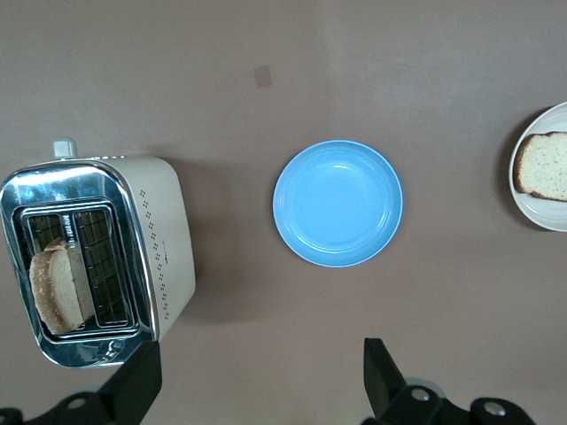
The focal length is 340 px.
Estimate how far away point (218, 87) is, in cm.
52.0
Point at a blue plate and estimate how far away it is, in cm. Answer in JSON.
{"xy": [337, 195], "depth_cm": 53.8}
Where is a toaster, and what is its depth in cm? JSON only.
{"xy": [115, 207], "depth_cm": 37.4}
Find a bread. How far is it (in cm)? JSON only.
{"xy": [540, 163], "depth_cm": 51.3}
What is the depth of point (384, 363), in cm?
12.5
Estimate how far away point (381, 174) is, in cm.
52.5
